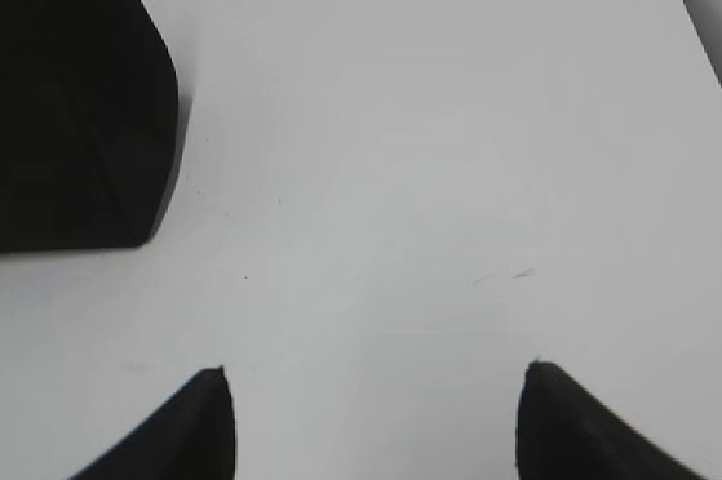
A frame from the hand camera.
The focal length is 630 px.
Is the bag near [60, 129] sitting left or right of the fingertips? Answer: left
